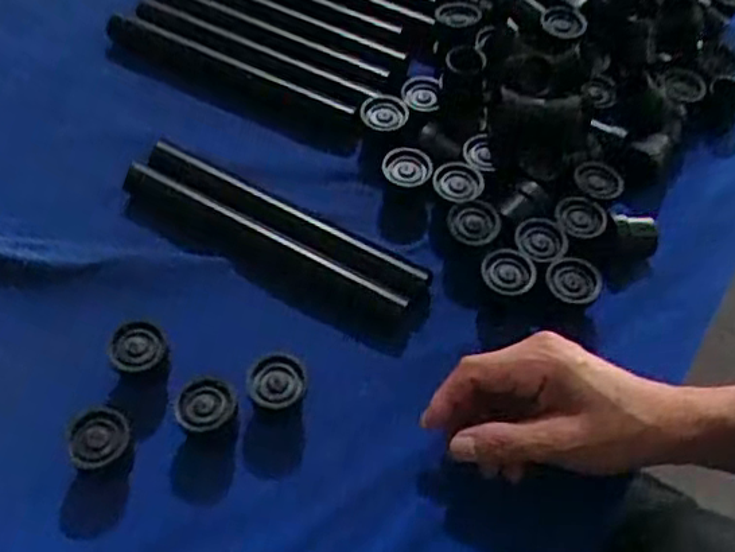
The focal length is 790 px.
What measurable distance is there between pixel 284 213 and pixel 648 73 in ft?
1.056

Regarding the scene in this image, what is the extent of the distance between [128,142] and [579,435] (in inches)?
14.21

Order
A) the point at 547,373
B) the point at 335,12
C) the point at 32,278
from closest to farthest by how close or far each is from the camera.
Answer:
the point at 547,373, the point at 32,278, the point at 335,12

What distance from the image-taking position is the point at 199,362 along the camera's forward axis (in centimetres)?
46.6

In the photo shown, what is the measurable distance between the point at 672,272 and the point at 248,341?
0.983 feet

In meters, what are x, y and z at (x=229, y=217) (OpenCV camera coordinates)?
(-0.094, -0.040, 0.534)

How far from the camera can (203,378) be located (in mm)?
456

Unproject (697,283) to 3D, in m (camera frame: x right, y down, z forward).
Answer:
(0.233, 0.005, 0.556)

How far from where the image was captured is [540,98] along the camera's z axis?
0.574 metres

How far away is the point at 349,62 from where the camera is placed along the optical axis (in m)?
0.613

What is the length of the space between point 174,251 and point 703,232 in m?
0.380

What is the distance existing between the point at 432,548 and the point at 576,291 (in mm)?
189

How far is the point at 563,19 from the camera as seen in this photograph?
61.8 cm

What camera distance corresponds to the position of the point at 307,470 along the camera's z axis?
454 millimetres

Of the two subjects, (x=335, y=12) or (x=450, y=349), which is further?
(x=335, y=12)

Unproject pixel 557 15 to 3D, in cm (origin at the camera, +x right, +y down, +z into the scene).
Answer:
(14.9, -20.4, 61.7)

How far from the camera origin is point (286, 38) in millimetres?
641

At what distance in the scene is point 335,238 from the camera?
540 mm

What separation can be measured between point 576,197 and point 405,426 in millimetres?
208

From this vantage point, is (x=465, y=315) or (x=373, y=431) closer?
(x=373, y=431)

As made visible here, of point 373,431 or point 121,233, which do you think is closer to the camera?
point 373,431

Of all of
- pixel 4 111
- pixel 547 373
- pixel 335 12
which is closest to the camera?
pixel 547 373

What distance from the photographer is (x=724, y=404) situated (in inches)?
17.41
